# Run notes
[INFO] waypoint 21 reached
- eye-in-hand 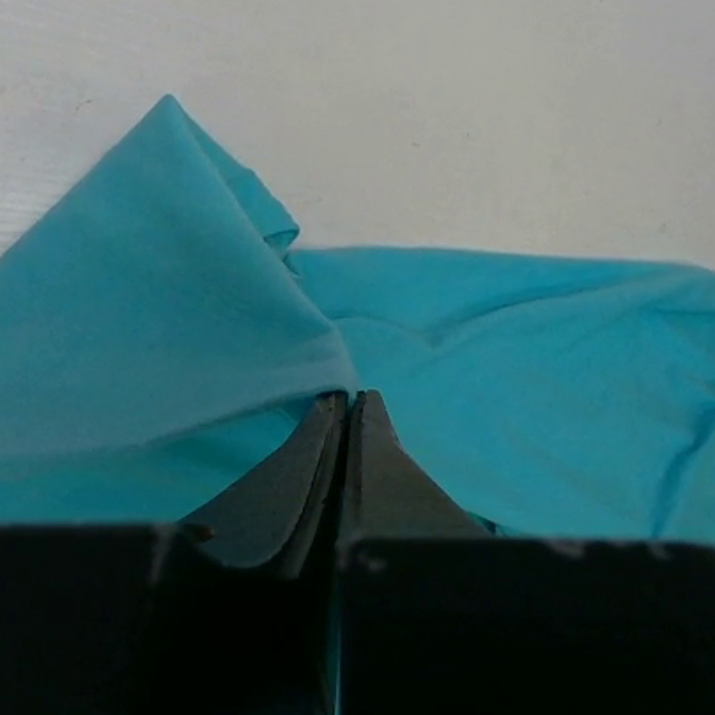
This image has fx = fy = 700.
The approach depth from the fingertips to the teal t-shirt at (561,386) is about 9.9 centimetres.
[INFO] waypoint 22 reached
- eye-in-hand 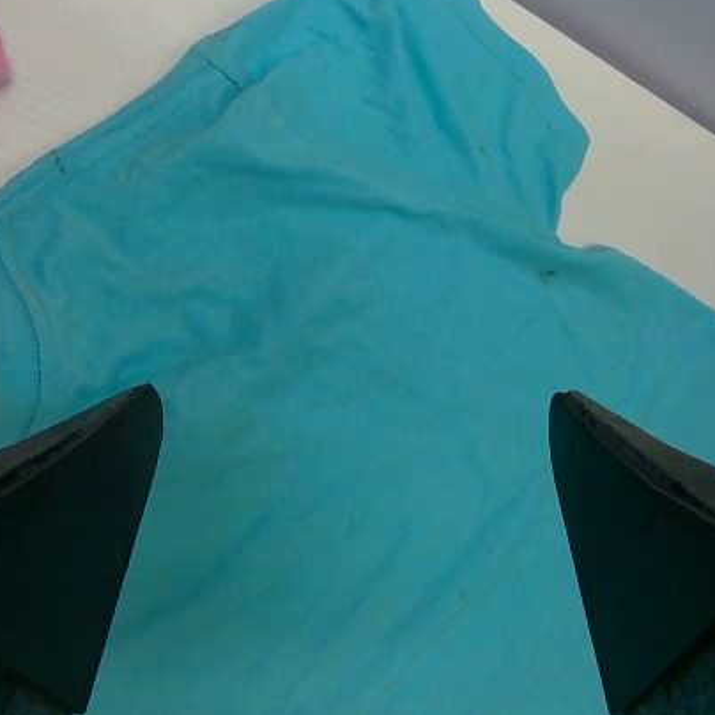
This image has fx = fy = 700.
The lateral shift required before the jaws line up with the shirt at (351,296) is 1.0 centimetres to the left.
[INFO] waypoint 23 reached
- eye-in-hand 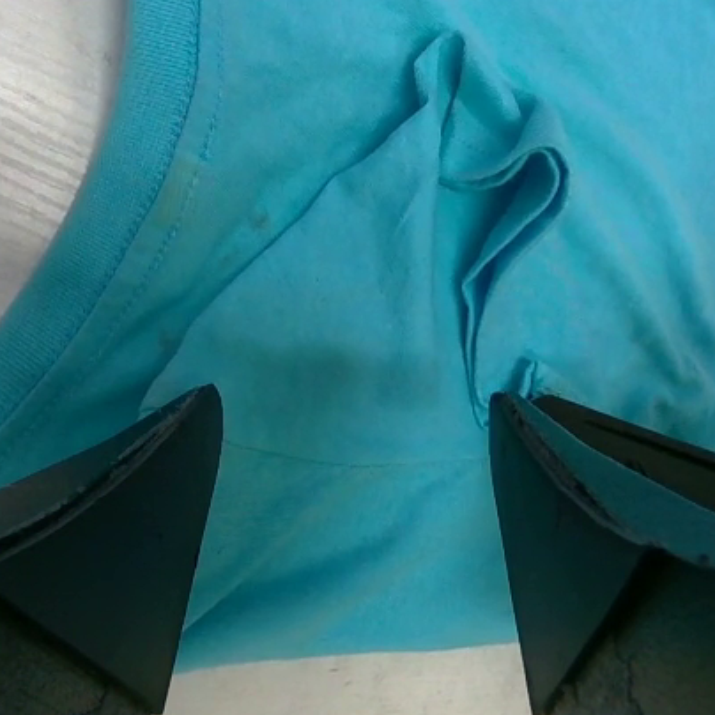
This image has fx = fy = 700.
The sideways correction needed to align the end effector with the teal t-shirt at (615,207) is 8.9 centimetres to the right.
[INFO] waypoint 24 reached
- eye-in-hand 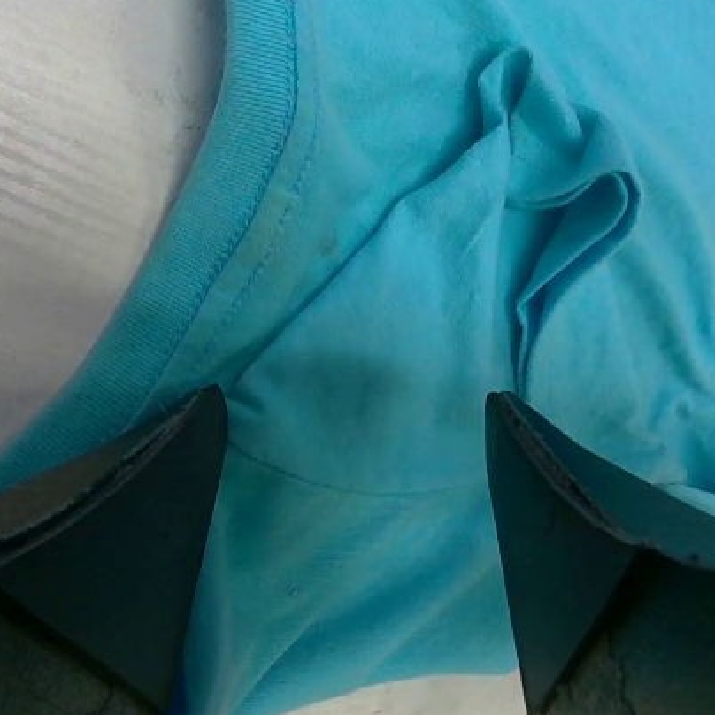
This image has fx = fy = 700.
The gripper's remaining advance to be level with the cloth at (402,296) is 3.7 centimetres.
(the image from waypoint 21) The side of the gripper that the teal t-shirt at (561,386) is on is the right.
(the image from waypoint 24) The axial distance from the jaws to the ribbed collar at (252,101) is 4.3 centimetres.
